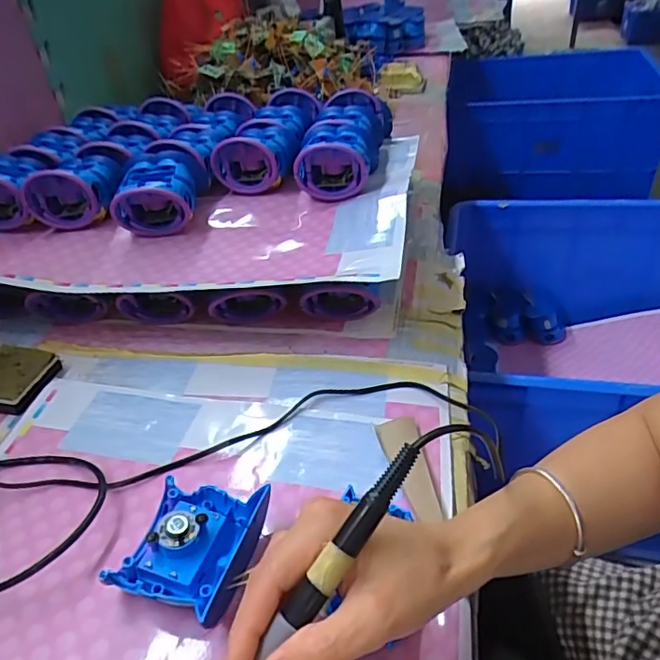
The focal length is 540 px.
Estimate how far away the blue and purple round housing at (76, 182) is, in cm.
62.4
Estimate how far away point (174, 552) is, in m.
0.342
